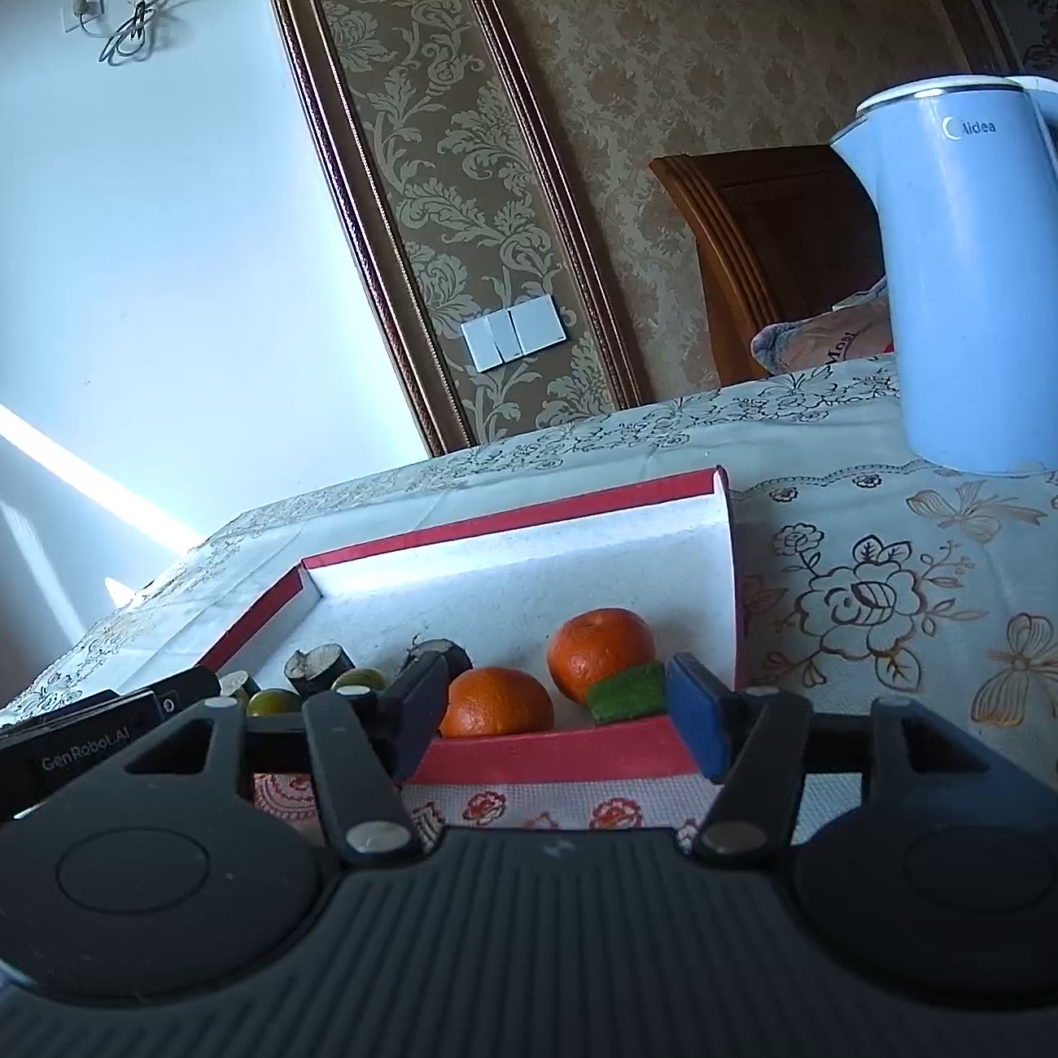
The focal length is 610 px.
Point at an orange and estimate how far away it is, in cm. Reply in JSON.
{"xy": [595, 644], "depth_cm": 23.0}
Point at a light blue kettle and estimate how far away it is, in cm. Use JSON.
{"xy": [1002, 332], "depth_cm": 25.8}
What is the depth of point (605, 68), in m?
1.031
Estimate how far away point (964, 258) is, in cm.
25.7
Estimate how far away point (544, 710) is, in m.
0.216
